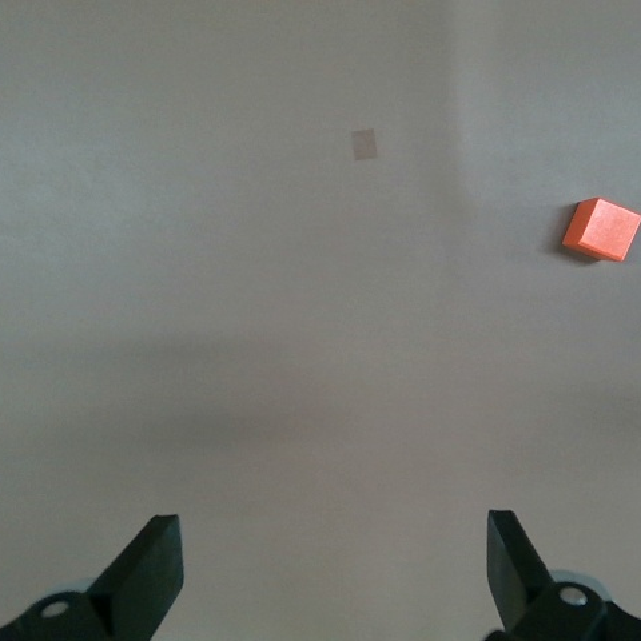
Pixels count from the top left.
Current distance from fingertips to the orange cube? It's 43.7 cm.
